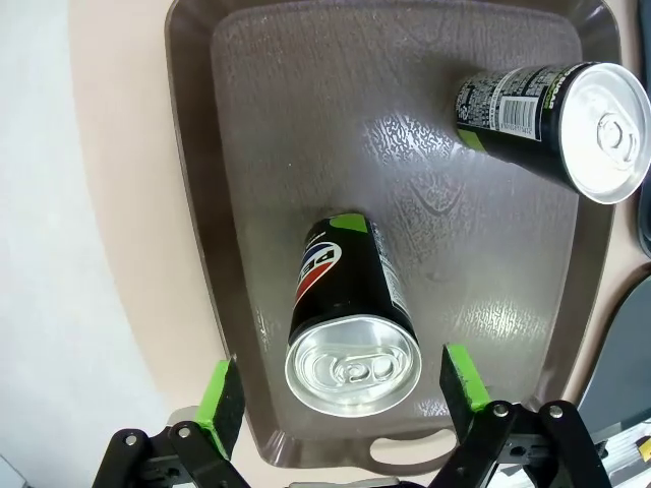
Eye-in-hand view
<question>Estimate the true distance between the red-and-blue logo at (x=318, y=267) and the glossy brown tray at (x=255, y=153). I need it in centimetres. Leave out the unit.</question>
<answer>9.3</answer>
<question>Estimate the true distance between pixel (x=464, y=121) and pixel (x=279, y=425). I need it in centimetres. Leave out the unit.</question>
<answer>28.8</answer>
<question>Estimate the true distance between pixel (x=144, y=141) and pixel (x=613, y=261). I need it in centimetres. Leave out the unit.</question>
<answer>37.6</answer>
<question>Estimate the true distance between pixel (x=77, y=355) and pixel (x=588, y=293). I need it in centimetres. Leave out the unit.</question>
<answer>45.3</answer>
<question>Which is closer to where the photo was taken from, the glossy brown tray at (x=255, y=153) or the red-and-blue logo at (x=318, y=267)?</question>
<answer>red-and-blue logo</answer>
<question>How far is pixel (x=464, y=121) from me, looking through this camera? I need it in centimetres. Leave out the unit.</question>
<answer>18.6</answer>
